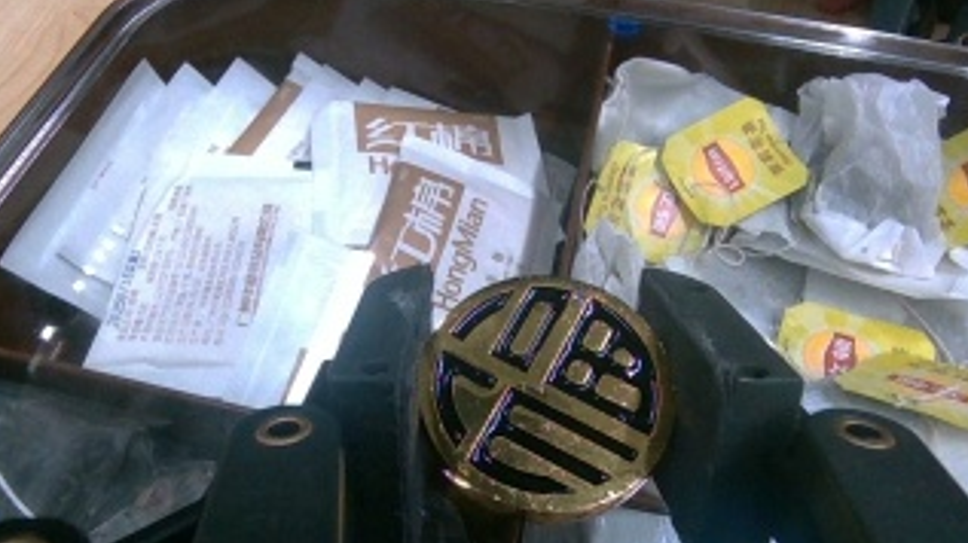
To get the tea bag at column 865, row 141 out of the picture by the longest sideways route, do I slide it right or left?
left
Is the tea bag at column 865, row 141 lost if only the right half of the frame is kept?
no
